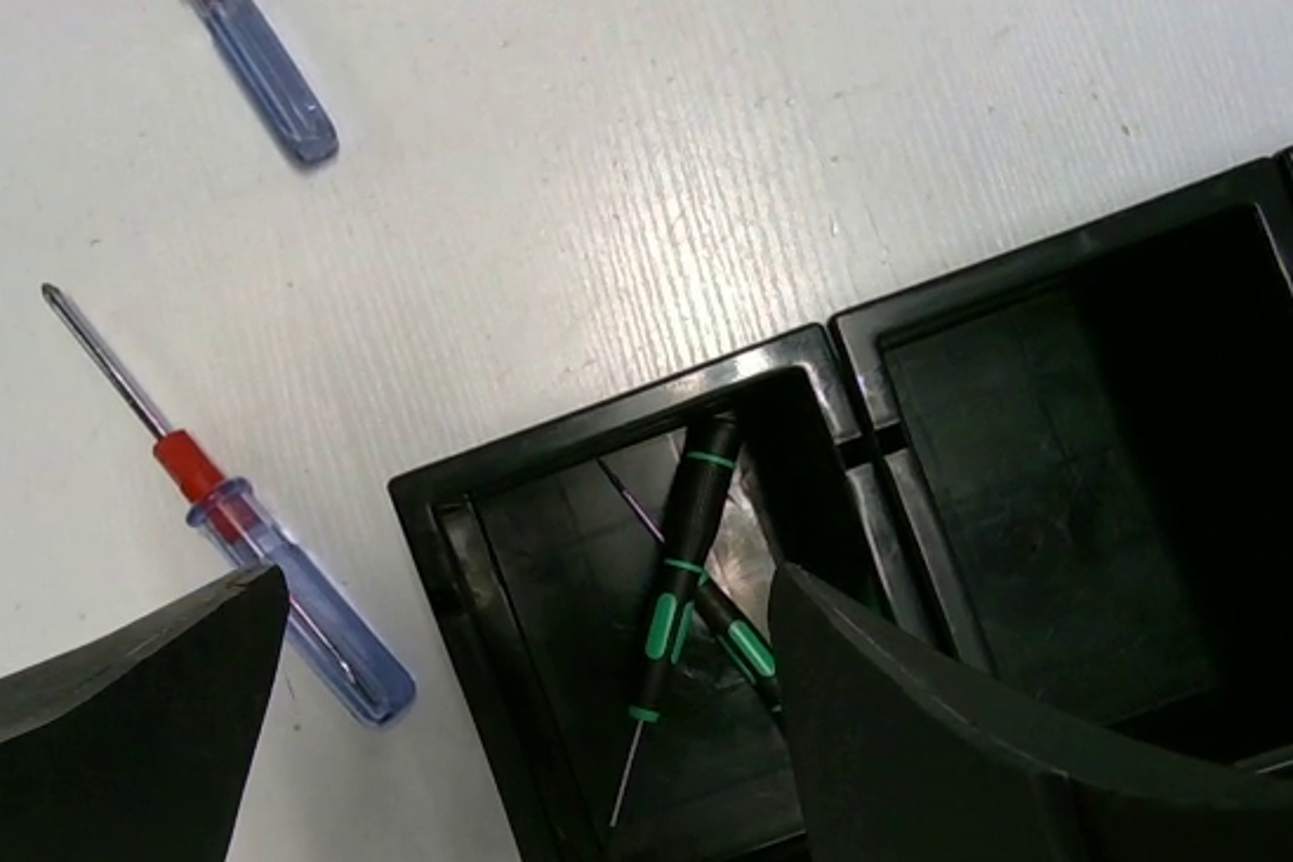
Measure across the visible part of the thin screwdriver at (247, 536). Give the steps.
True size ≈ 19.0 cm
Endpoints: (42, 296), (400, 715)
Size in the image = √((400 - 42)² + (715 - 296)²) = 551 px
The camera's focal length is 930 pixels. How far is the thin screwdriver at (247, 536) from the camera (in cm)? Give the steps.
Depth = focal length · true size / size in the image = 930 · 19.0 / 551 = 32.1 cm
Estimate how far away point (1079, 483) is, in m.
0.31
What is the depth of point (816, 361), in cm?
23.4
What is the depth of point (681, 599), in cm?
29.4
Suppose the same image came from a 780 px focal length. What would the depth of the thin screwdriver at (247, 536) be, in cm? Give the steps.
Depth = focal length · true size / size in the image = 780 · 19.0 / 551 = 26.9 cm
